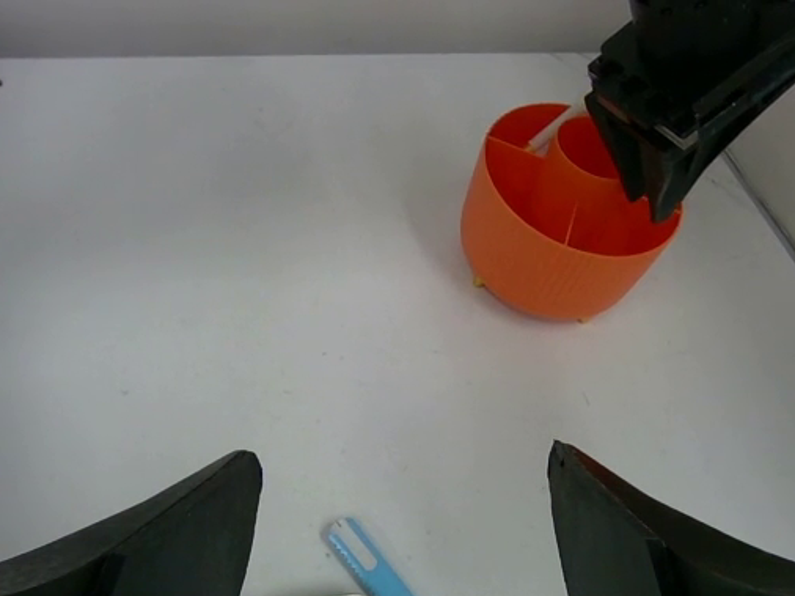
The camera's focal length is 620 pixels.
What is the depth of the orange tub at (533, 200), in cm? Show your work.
Actual size ≈ 14.1 cm
Edges: (483, 149), (626, 292)
Size in the image = √((626 - 483)² + (292 - 149)²) = 202 px
Depth = focal length × actual size / size in the image = 620 × 14.1 / 202 = 43.3 cm
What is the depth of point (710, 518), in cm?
42.6
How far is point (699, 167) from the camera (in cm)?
34.3
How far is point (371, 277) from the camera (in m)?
0.47
